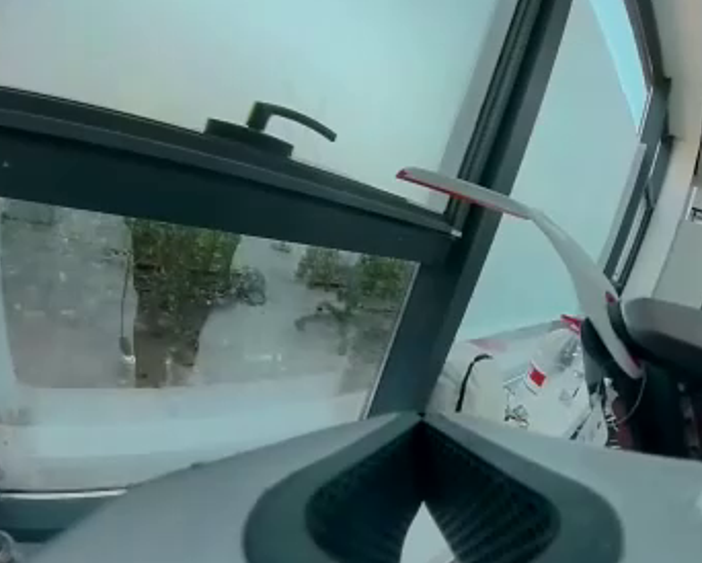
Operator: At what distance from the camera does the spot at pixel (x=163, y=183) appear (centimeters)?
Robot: 32.5
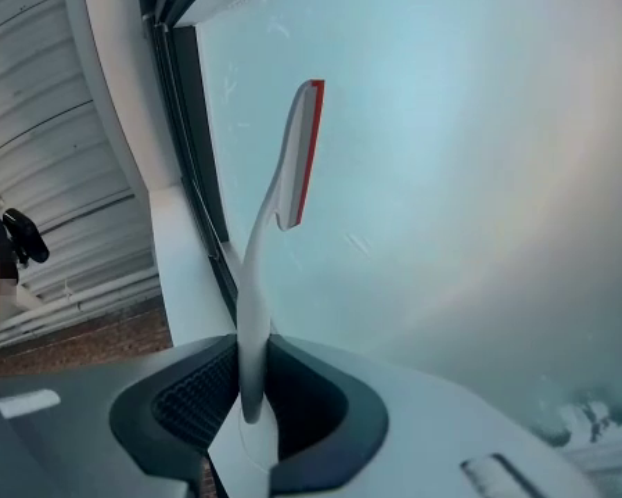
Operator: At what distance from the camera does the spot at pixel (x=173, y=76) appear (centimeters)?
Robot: 31.3
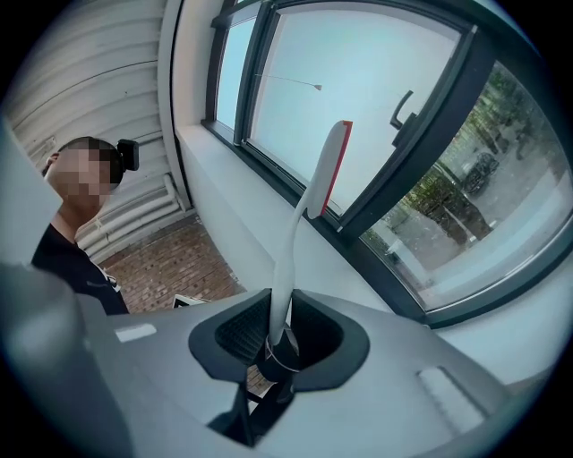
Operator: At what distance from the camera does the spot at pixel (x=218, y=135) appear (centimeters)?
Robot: 87.3
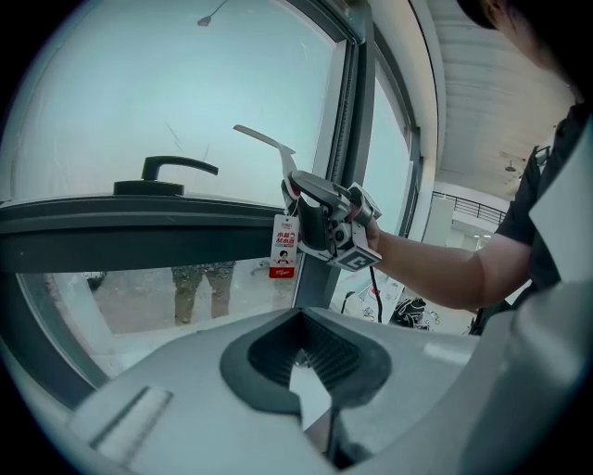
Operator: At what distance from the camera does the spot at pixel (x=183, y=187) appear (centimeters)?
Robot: 18.5
